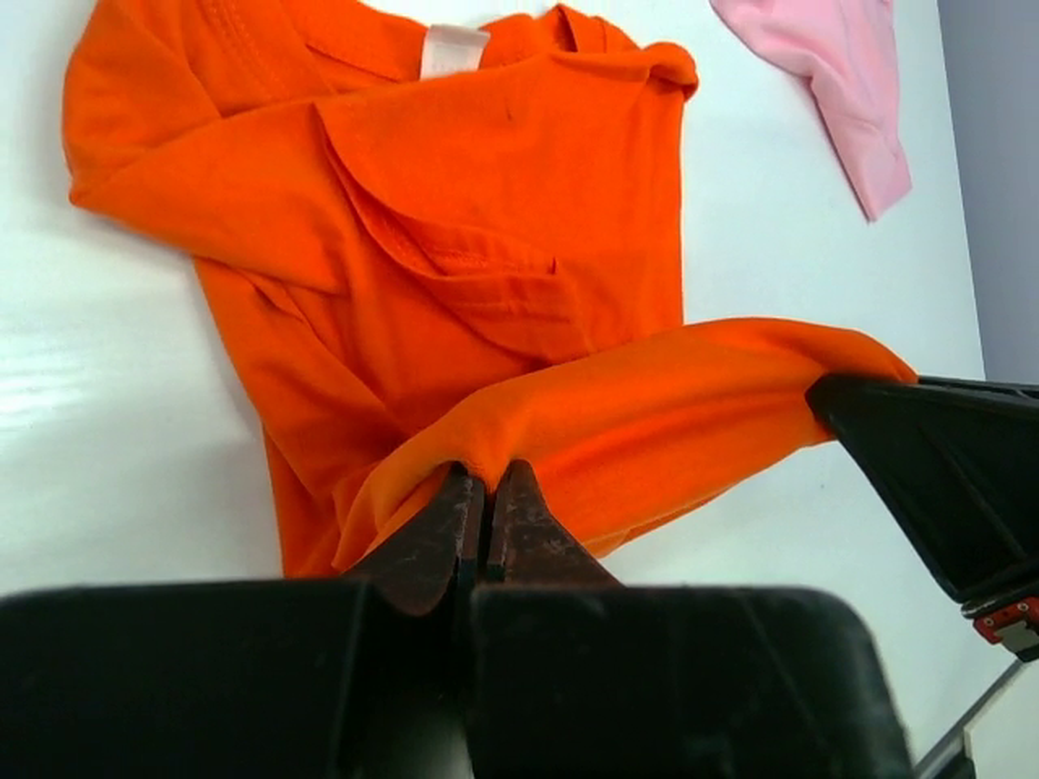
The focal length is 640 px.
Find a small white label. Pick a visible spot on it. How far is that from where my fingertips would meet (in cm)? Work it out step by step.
Where the fingertips would meet: at (499, 467), depth ~ 14.9 cm
Small white label: at (452, 49), depth ~ 27.9 cm
Forward = object depth - fingertip depth = 27.9 - 14.9 = 13.0 cm
Right of the fingertips ~ -2.6 cm
Down from the fingertips ~ -17.1 cm
Total distance = sqrt(forward**2 + right**2 + down**2) = sqrt(13.0**2 + (-2.6)**2 + (-17.1)**2) = 21.6 cm
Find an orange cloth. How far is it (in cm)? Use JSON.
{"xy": [409, 244], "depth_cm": 26.2}
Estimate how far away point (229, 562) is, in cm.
22.5
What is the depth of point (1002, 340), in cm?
61.6
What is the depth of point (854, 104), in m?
0.44
